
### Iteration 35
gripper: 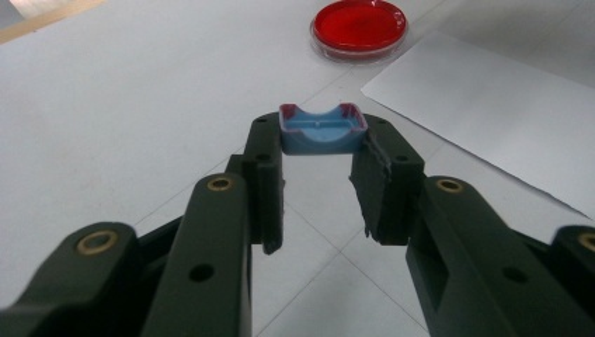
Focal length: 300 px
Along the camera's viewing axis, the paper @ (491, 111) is 195 mm out.

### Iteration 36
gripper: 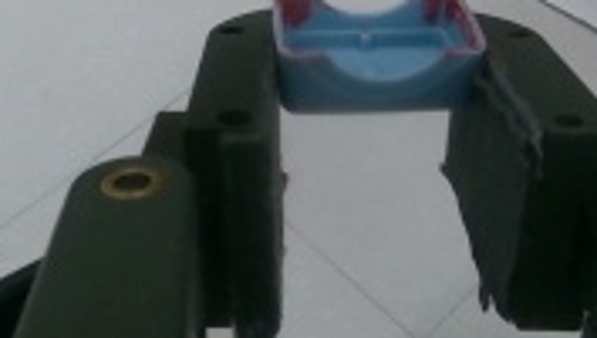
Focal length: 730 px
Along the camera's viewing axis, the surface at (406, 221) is 166 mm out.
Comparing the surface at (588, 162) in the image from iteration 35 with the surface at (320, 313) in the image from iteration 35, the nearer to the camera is the surface at (320, 313) in the image from iteration 35.
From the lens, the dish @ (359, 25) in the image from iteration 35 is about 246 mm away.

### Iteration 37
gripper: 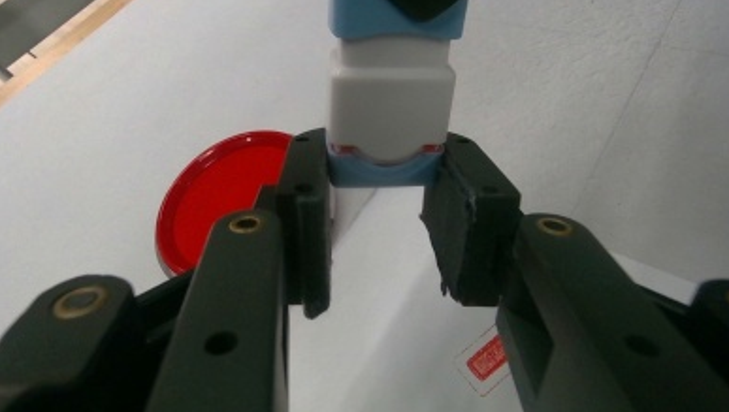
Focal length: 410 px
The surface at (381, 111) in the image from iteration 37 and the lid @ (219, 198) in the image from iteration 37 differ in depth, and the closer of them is the surface at (381, 111) in the image from iteration 37.
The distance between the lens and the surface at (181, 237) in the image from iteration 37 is 166 mm.
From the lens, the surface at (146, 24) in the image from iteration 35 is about 302 mm away.
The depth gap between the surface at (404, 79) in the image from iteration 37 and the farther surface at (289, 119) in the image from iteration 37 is 115 mm.
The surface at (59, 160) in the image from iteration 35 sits 199 mm from the camera.
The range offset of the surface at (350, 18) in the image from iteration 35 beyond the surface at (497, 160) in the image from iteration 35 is 81 mm.
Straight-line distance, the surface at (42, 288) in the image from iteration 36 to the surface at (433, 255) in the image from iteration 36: 109 mm.
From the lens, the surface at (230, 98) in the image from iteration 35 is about 224 mm away.
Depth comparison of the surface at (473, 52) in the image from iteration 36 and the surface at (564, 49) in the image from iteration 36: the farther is the surface at (564, 49) in the image from iteration 36.
